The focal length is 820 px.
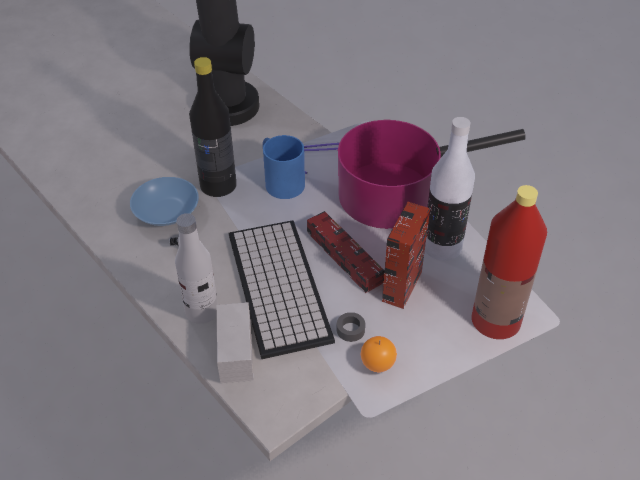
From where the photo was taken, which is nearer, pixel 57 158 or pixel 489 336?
pixel 489 336

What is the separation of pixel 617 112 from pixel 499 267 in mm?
2116

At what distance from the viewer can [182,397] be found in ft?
7.532

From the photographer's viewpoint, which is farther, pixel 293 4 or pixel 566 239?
pixel 293 4

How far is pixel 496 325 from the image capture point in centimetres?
140.2

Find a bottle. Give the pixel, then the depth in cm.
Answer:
(450, 196), 143.4 cm

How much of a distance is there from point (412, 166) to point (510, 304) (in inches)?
18.23

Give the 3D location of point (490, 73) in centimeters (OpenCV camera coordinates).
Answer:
(69.4, -67.8, 334.1)

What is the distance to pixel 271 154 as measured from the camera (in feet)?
5.493

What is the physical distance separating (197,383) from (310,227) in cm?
92.1

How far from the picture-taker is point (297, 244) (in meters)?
1.567

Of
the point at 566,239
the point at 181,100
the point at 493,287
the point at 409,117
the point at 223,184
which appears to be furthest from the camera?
the point at 409,117

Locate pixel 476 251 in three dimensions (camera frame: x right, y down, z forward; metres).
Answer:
(0.299, 0.022, 1.571)

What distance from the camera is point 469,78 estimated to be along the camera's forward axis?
3.318m

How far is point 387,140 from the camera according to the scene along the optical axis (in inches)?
66.87

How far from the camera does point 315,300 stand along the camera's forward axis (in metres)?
1.468

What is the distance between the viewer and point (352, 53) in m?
3.443

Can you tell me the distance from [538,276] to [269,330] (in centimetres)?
140.4
